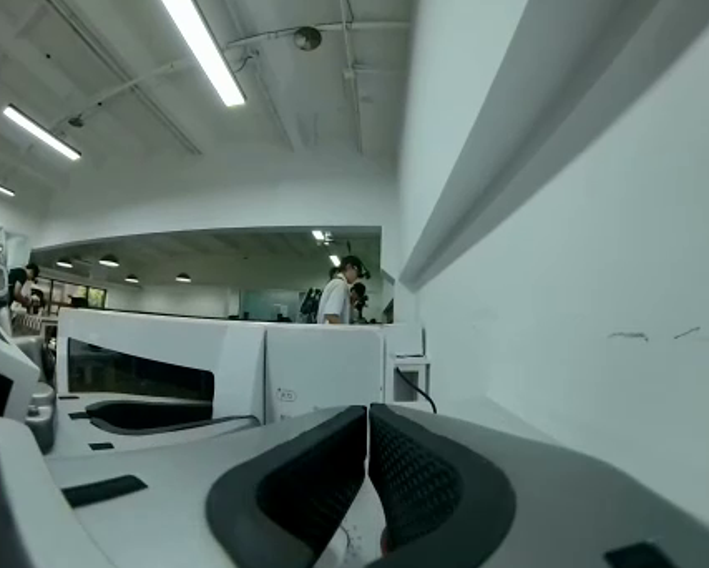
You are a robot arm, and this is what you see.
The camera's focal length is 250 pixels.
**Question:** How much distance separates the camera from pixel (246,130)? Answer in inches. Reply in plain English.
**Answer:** Looking through the camera, pixel (246,130) is about 110.9 inches away.

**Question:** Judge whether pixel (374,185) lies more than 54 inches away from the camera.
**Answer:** Yes.

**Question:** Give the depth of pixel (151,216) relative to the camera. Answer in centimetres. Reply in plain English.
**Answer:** The camera sees pixel (151,216) at a depth of 305.6 centimetres.

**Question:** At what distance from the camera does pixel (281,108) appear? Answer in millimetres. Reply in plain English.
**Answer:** The estimated depth of pixel (281,108) from the camera is 2308 millimetres.

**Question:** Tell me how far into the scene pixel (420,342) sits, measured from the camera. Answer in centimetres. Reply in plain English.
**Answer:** The distance between the lens and pixel (420,342) is 180.3 centimetres.

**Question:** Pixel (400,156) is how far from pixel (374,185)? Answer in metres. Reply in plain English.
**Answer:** The vector from pixel (374,185) to pixel (400,156) has a length of 0.615 metres.

